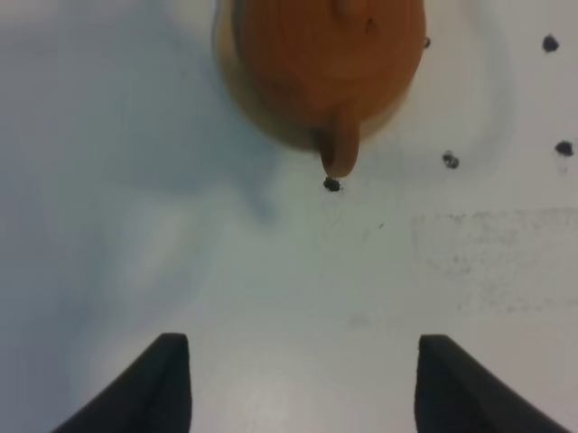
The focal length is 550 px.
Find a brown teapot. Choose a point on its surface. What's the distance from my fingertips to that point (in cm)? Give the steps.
Where the fingertips would meet: pixel (308, 353), depth ~ 12.4 cm
Brown teapot: pixel (330, 63), depth ~ 23.1 cm
Ahead = object depth - fingertip depth = 23.1 - 12.4 = 10.7 cm
Right of the fingertips ~ 1.2 cm
Down from the fingertips ~ -9.6 cm
Total distance = sqrt(ahead**2 + right**2 + down**2) = sqrt(10.7**2 + 1.2**2 + (-9.6)**2) = 14.4 cm
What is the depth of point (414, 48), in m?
0.247
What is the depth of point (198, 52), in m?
0.291
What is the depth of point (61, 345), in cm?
28.4
